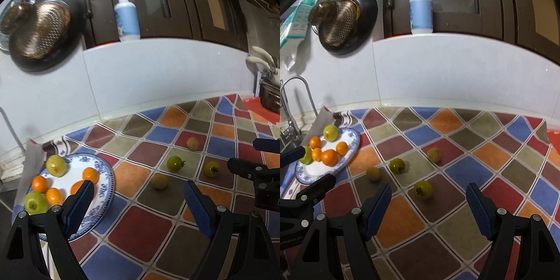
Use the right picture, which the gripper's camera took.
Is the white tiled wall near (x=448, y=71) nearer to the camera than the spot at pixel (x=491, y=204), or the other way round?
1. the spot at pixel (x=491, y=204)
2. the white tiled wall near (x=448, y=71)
1
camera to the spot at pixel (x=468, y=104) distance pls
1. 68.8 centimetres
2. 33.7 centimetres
2
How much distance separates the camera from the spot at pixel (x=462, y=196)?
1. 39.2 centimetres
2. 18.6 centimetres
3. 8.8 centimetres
2
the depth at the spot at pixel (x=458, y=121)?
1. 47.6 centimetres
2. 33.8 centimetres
2
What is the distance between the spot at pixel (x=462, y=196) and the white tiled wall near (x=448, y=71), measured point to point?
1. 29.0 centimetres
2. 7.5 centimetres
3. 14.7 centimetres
1
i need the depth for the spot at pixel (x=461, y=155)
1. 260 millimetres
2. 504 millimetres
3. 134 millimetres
1
